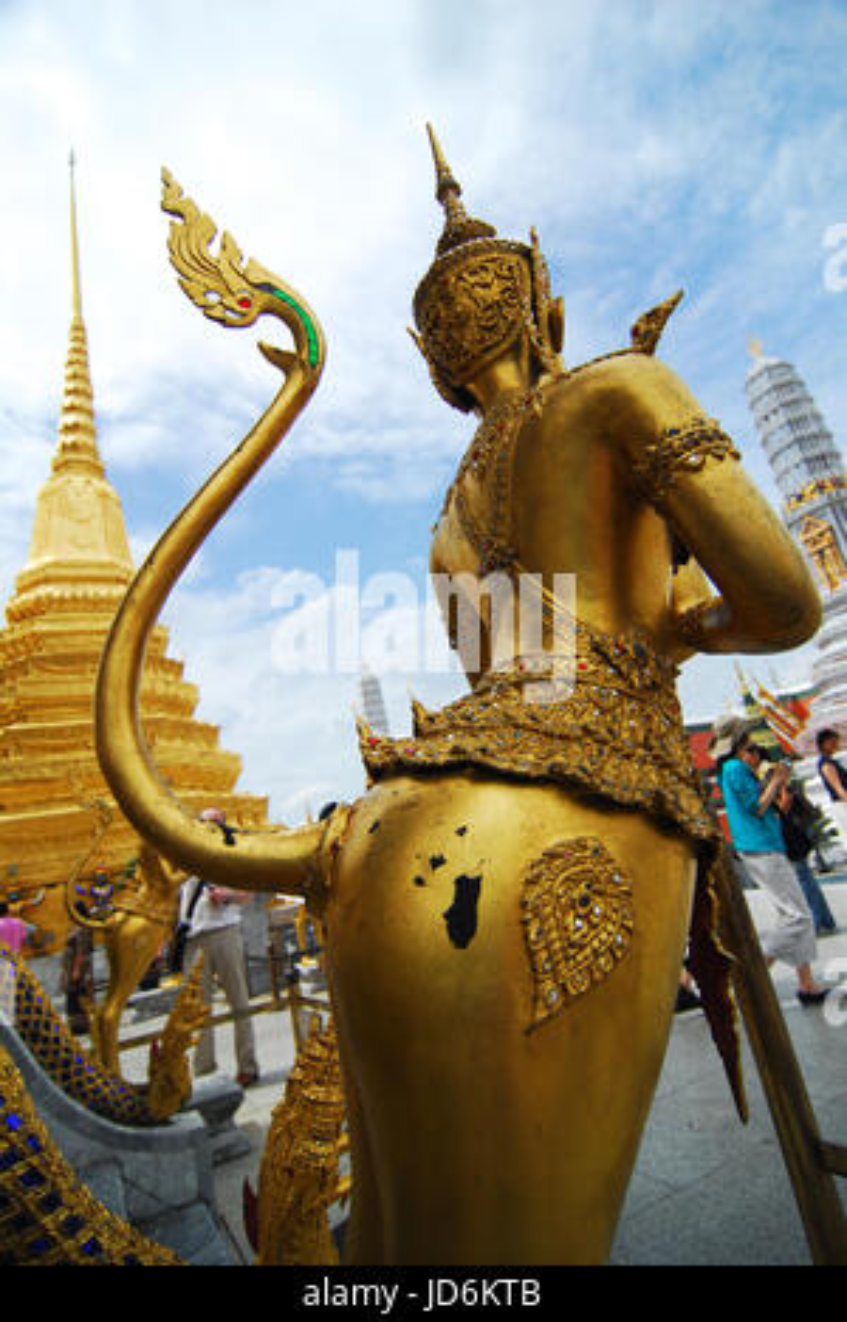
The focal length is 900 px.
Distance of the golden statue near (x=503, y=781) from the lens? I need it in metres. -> ~1.30 meters
